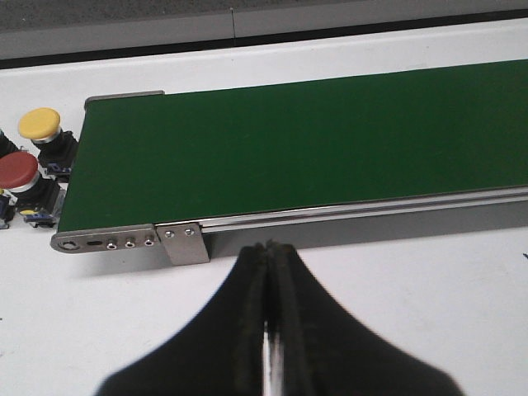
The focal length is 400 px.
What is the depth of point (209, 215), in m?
0.318
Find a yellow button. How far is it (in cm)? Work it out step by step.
Position in the image: (39, 124)
Opposite edges: (19, 123), (58, 123)
Span in the image = 58 - 19 = 39 px
True span ≈ 3.6 cm
Distance = focal length × true span / span in the image = 400 × 3.6 / 39 = 36.9 cm
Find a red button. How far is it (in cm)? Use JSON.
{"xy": [19, 165], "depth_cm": 34.7}
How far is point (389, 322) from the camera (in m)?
0.331
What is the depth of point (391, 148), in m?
0.352
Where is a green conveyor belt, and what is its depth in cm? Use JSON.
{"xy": [433, 131], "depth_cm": 36.2}
